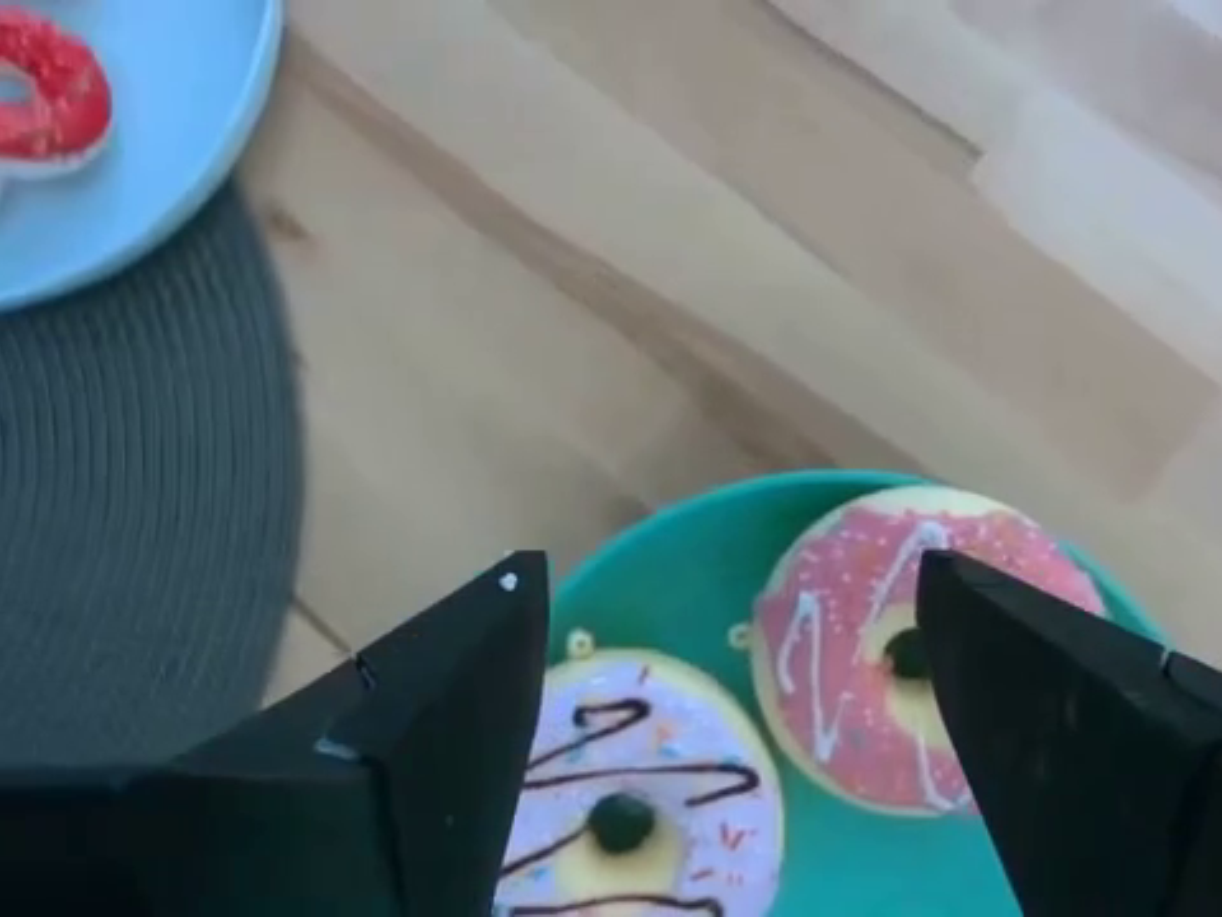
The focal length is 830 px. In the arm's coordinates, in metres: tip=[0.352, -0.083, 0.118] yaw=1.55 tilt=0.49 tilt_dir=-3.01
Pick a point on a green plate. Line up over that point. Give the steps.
Green plate: at (703, 635)
Where the gripper would land: (747, 576)
Gap right in the image ≈ -0.012 m
Gap up in the image ≈ -0.016 m
Image right, in the arm's axes = (cos(yaw), sin(yaw)) = (cos(1.55), sin(1.55)) = (0.021, 1.000)
Image up, in the arm's axes = (-sin(yaw), cos(yaw)) = (-1.000, 0.021)
Move = gap right * image right + gap up * image up = -0.012 * (0.021, 1.000) + (-0.016) * (-1.000, 0.021) = (0.016, -0.012) m
Goal = tip + move = (0.352, -0.083) + (0.016, -0.012) = (0.368, -0.095) m
Length of the move = sqrt(0.016^2 + (-0.012)^2) = 0.02000 m
Lined up before moving (within 0.02 m)? 0.02000 >= 0.02, so no
